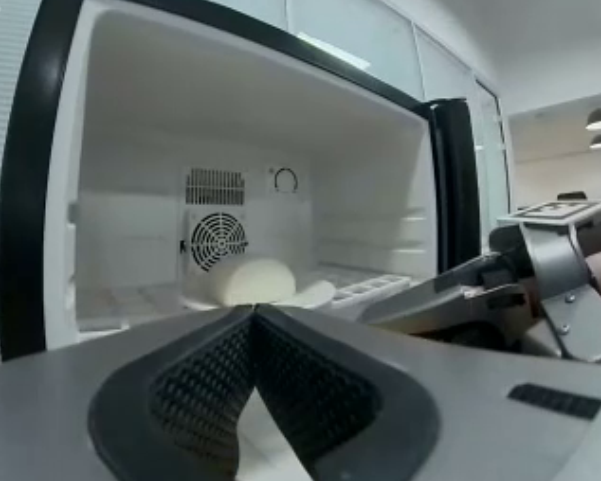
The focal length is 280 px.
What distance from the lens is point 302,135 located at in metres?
0.332

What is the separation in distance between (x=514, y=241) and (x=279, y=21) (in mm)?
1167

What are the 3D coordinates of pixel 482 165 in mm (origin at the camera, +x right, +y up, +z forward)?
(1611, 577, 2294)

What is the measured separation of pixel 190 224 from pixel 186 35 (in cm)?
24.3

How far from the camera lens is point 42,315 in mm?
96

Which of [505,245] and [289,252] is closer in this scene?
[505,245]

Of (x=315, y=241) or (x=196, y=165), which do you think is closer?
(x=196, y=165)

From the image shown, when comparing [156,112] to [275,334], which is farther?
[156,112]

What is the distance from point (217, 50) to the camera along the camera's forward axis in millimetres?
141

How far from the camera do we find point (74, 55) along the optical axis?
3.38 inches

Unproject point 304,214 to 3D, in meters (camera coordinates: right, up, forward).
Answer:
(0.006, 0.040, 0.459)

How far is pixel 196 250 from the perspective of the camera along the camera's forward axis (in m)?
0.340

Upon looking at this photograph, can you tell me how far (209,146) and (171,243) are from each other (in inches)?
5.23

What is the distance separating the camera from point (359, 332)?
0.318 feet

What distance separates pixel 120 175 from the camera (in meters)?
0.272

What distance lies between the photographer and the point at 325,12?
1.071 m

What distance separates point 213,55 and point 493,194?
3024 mm

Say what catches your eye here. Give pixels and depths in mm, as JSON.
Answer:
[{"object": "small round fan grille", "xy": [217, 239], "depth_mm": 356}]
